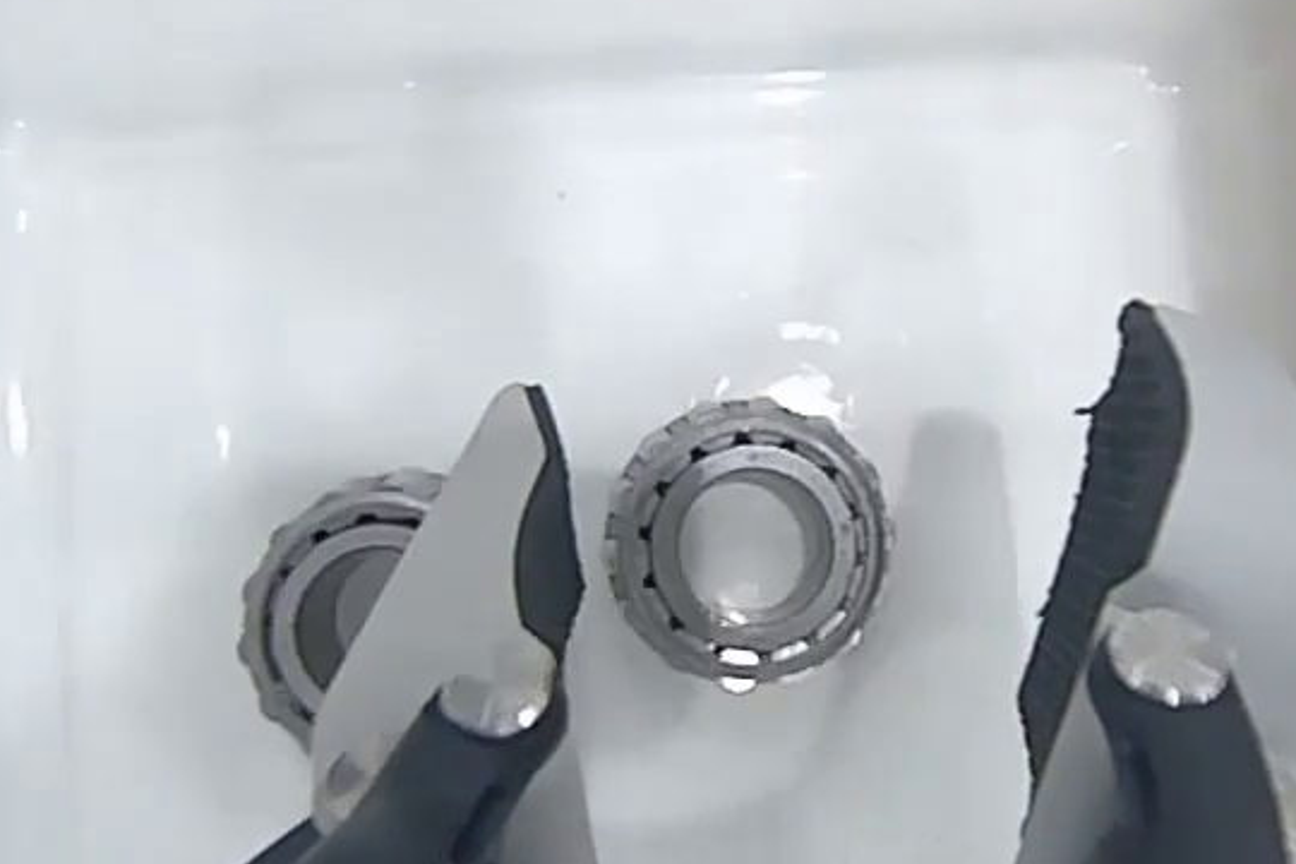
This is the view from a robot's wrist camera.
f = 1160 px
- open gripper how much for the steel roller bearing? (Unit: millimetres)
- About 36 millimetres
